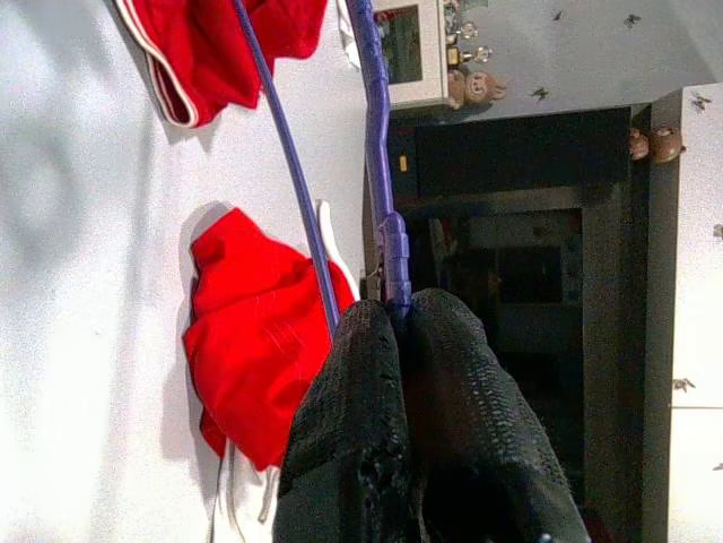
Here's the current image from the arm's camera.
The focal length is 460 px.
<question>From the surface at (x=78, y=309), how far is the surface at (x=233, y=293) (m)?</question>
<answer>Somewhere around 0.103 m.</answer>
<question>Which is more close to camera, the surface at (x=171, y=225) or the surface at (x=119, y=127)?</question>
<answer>The surface at (x=119, y=127).</answer>
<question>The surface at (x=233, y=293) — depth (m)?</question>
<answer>About 0.294 m from the camera.</answer>
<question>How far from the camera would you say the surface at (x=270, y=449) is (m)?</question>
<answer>The surface at (x=270, y=449) sits about 0.267 m away.</answer>
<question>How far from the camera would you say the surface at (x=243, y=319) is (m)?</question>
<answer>Roughly 0.293 m.</answer>
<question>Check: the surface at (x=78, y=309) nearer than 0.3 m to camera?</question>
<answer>Yes</answer>
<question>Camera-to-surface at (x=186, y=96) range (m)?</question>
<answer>It's about 0.258 m away.</answer>
